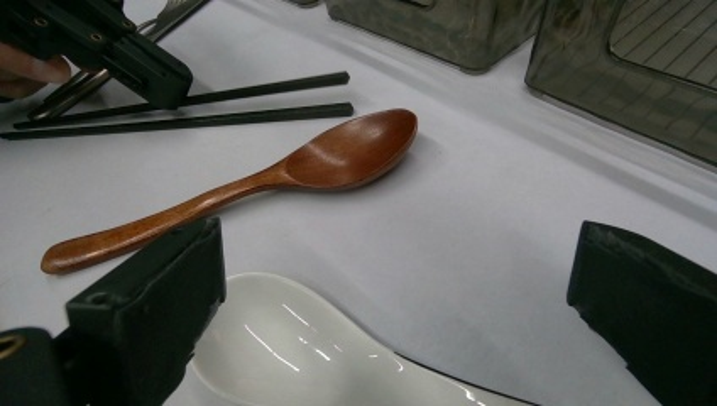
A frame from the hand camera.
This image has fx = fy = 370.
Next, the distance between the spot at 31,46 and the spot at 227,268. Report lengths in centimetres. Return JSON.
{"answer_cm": 17.6}

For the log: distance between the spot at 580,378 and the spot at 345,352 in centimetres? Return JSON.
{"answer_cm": 7.3}

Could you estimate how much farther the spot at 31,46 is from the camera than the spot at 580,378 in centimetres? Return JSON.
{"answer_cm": 9.0}

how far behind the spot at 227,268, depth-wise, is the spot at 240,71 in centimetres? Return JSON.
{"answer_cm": 10.6}

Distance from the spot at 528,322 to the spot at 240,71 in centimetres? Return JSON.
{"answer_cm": 23.9}

